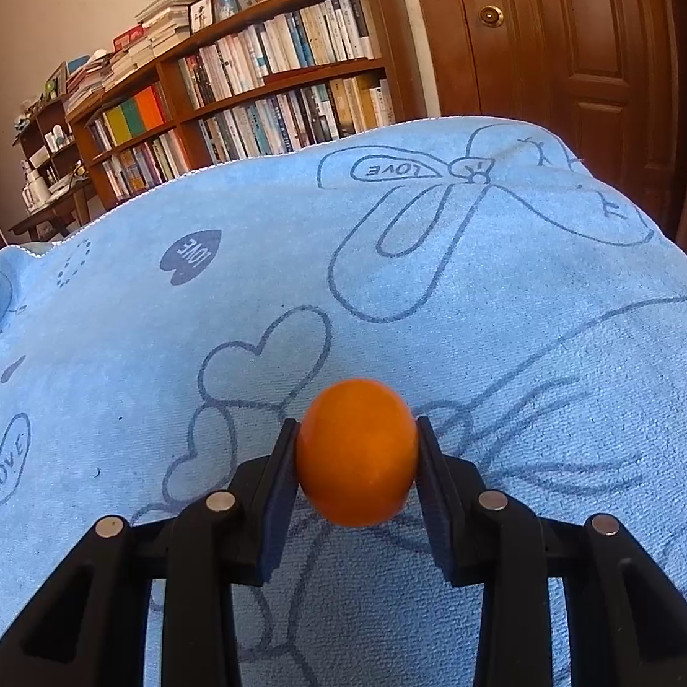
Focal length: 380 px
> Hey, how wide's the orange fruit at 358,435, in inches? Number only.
1.3
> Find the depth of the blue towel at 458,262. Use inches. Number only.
8.3
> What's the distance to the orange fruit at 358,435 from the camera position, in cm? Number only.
9.6
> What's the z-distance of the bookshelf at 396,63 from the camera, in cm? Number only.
83.1
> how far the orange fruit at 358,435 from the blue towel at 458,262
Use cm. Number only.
14.5
